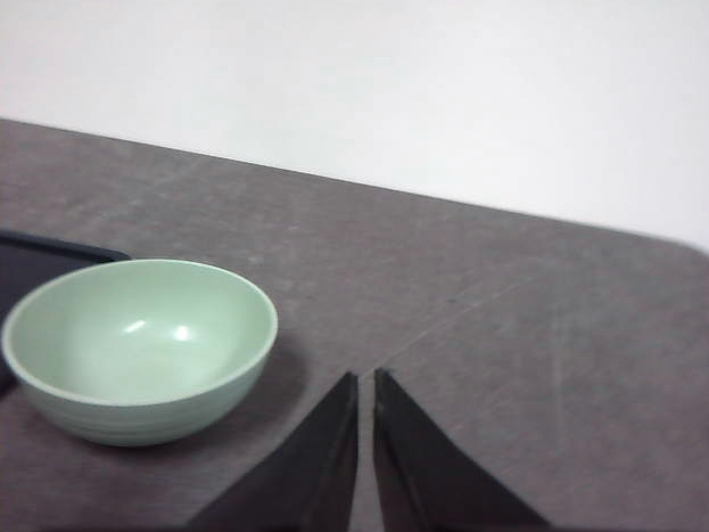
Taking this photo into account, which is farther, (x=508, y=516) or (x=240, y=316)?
(x=240, y=316)

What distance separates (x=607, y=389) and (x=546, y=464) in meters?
0.11

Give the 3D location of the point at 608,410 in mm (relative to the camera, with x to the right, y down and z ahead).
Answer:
(180, 102, 363)

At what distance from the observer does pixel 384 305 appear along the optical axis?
443mm

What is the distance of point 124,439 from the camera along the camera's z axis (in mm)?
245

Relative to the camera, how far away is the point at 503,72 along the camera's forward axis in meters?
0.64

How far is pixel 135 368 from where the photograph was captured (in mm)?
335

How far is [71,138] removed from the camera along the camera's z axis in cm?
70.7

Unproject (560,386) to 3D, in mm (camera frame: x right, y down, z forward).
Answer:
(152, 89, 379)

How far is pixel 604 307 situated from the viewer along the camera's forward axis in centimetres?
50.3

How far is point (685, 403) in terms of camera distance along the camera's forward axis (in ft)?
1.26

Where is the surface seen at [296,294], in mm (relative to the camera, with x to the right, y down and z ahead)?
(-49, 24, 438)

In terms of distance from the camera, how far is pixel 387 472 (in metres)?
0.10

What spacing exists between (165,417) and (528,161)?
0.59m

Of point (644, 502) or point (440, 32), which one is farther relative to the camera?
point (440, 32)

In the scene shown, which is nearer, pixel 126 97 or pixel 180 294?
pixel 180 294

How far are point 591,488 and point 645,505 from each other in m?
0.03

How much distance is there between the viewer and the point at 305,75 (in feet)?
2.21

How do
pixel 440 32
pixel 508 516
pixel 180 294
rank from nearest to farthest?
pixel 508 516 < pixel 180 294 < pixel 440 32

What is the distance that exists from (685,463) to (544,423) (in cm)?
9.0

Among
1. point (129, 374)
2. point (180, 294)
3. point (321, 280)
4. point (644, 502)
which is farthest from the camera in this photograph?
point (321, 280)

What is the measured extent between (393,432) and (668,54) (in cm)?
69.5

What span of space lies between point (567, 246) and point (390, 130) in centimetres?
27.3
